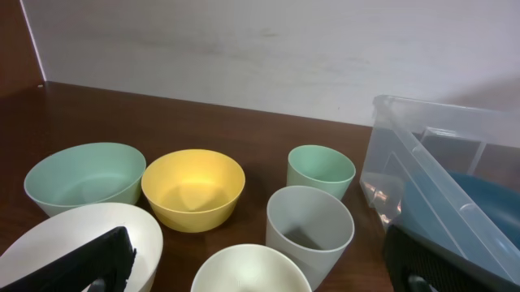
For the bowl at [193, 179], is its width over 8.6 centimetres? yes
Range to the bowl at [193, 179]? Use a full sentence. The estimated depth of the bowl at [193, 179] from the camera is 36.9 centimetres.
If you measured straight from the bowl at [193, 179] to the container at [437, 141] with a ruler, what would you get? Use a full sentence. Between the bowl at [193, 179] and the container at [437, 141], the distance is 36.5 centimetres.
